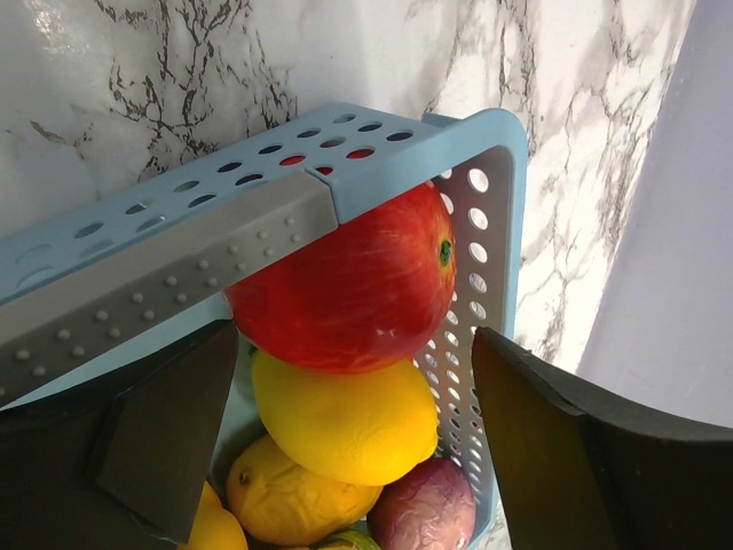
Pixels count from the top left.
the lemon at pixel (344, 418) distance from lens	6.8 inches
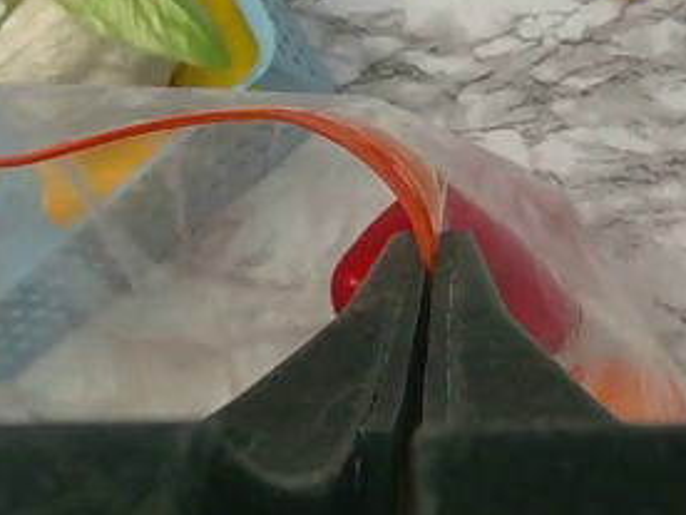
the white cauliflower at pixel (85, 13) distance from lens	16.5 inches
